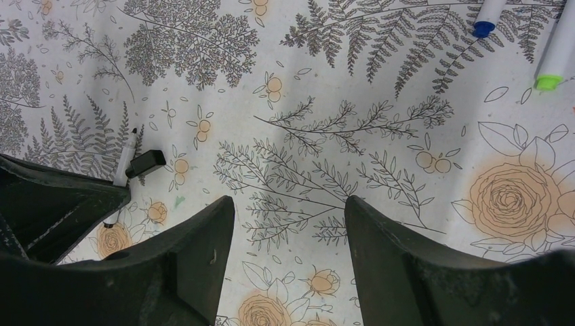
1. Do you know how far the fingertips are from the blue-ended pen at [485, 20]? Measure in meters. Digits only.
0.137
